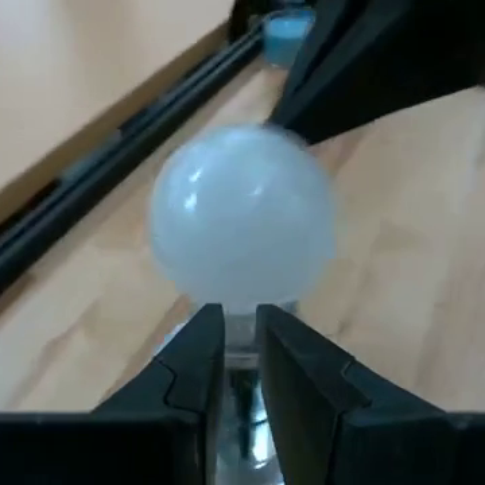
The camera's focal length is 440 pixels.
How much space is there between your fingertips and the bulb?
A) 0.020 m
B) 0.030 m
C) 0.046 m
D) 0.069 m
B) 0.030 m
